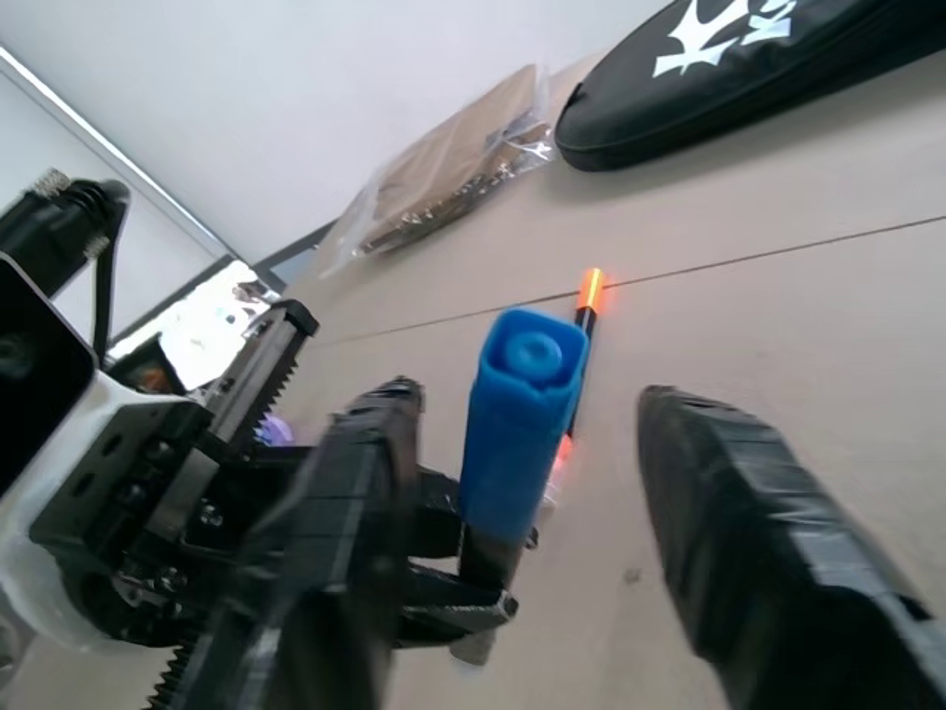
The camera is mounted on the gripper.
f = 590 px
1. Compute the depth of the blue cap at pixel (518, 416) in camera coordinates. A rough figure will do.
It's about 0.09 meters away.
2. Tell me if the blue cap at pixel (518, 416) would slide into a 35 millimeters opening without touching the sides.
Yes
